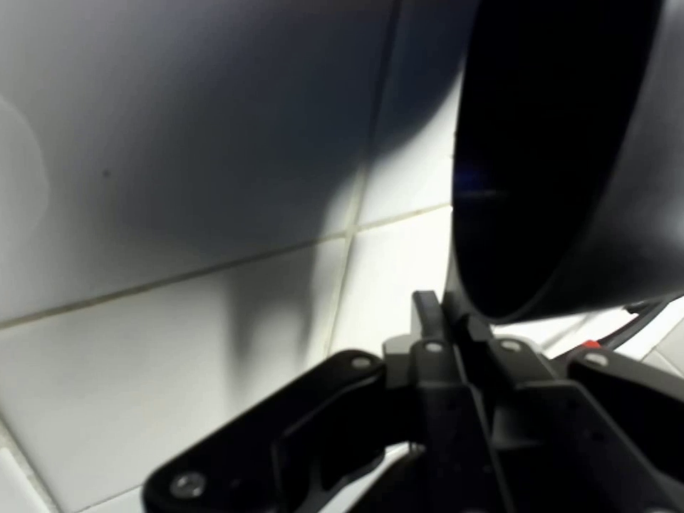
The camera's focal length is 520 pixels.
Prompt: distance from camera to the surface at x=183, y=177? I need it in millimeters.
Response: Somewhere near 118 millimeters.

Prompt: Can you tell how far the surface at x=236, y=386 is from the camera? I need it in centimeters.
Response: Maybe 19.6 centimeters.

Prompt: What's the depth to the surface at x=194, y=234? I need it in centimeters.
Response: The surface at x=194, y=234 sits about 13.2 centimeters away.

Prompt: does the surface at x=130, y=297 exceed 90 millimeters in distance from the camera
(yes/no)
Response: yes

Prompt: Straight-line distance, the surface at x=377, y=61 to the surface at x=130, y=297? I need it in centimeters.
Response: 8.5 centimeters

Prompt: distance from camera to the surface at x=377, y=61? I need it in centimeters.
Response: Roughly 12.3 centimeters.

